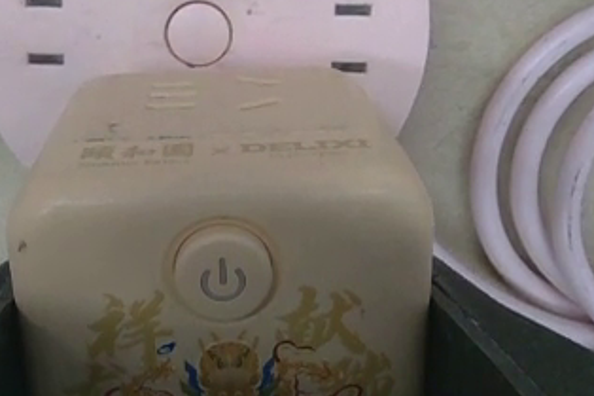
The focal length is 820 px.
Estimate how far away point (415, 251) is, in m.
0.11
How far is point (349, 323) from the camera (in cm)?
10.9
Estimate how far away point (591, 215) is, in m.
0.22
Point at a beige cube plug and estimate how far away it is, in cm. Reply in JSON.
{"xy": [222, 218], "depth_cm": 10.5}
